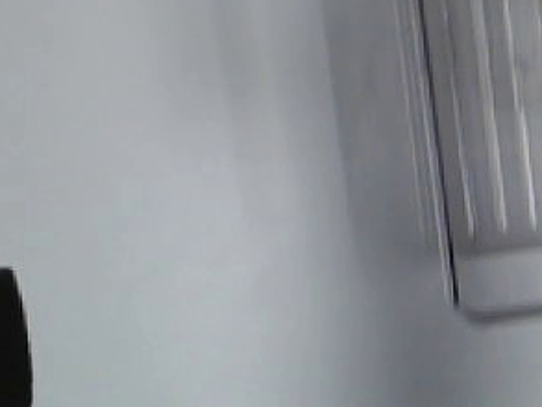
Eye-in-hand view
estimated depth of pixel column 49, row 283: 0.337 metres.
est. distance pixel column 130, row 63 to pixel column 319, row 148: 0.072 metres.
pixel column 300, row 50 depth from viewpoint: 0.317 metres.
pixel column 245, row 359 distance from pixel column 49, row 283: 0.074 metres.
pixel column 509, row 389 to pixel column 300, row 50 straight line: 0.147 metres.
